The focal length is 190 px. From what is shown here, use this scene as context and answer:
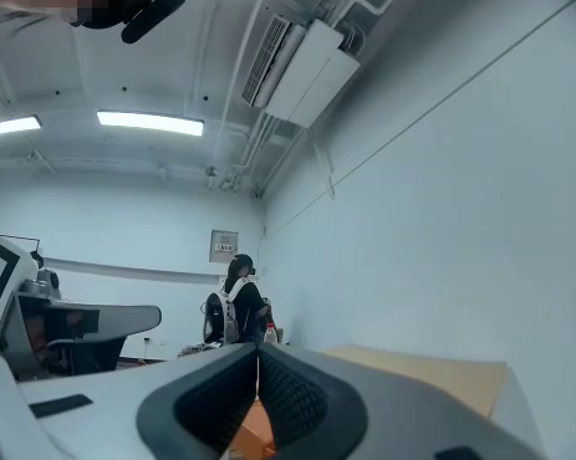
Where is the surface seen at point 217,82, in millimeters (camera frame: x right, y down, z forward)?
(-782, -1817, 1885)

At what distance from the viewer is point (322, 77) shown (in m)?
1.484

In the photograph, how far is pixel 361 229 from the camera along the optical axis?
148.5 centimetres

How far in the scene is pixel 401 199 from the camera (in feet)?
3.960

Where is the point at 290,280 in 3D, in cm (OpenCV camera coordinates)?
(4.0, 63.4, 232.4)

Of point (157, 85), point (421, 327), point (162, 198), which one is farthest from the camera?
point (162, 198)

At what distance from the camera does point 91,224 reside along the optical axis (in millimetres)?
2057

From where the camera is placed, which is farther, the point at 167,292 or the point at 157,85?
the point at 167,292

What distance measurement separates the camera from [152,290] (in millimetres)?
2322

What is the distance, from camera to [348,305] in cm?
144.8

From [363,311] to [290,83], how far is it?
6.626 feet

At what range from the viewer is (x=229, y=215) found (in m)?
3.212

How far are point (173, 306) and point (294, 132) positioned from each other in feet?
10.478

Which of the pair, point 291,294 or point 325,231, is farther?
point 291,294

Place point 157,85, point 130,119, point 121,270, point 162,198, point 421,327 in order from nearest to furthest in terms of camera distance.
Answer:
point 421,327
point 130,119
point 157,85
point 121,270
point 162,198

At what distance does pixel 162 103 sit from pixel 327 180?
2352 mm

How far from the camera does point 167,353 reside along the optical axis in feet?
7.029

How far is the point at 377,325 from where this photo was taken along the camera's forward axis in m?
1.174

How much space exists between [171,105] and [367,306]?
3.157m

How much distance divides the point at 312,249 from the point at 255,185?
6.228 ft

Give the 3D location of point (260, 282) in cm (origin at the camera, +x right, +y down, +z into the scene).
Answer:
(-46.3, 91.9, 314.7)

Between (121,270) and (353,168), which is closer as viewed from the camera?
(353,168)

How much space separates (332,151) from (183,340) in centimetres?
330.1
